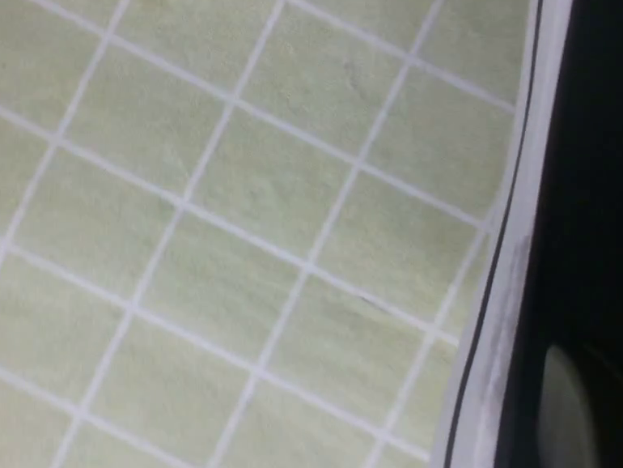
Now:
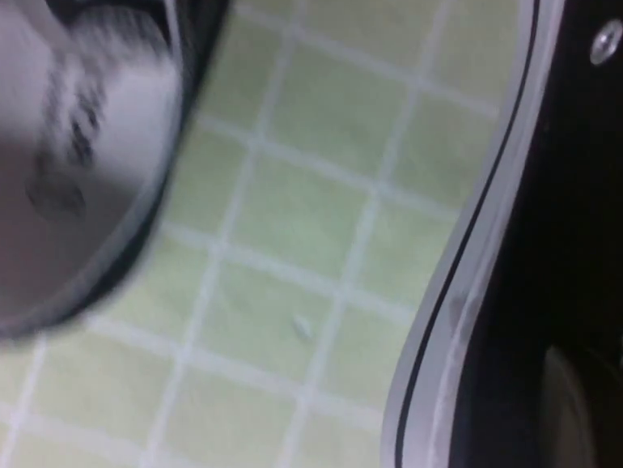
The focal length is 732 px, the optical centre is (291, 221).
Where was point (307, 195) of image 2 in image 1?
out of view
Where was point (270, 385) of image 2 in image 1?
out of view
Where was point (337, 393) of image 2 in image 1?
out of view
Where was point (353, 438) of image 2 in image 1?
out of view
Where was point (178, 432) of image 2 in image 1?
out of view
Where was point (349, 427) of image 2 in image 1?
out of view
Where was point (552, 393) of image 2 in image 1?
on the gripper
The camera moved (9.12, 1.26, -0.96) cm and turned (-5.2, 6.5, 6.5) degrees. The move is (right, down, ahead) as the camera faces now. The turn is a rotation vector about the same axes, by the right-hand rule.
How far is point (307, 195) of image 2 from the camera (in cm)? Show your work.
Same point in image 1: out of view, so can't triangulate
Depth by eye: about 26.9 cm
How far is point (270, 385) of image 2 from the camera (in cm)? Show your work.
Same point in image 1: out of view, so can't triangulate
Depth by eye: about 27.5 cm
